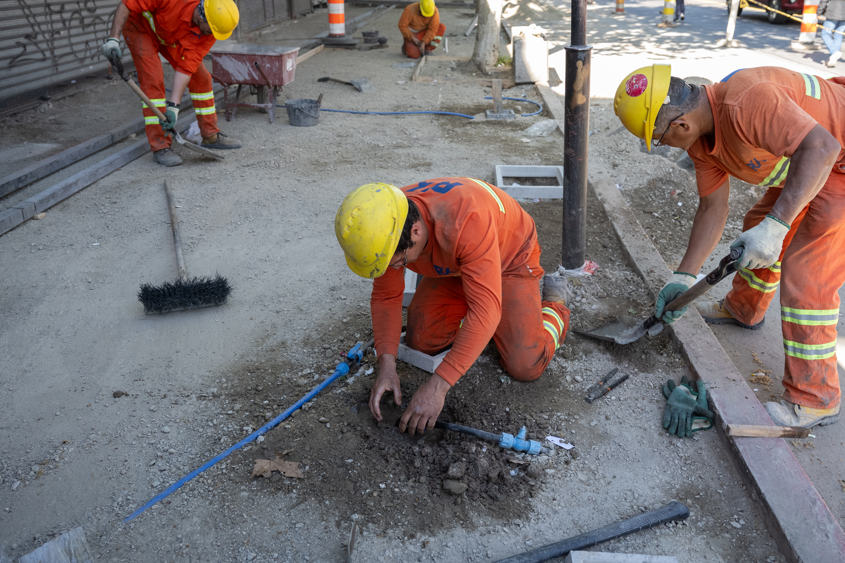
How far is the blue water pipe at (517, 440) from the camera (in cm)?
258.8
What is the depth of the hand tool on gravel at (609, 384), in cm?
306.1
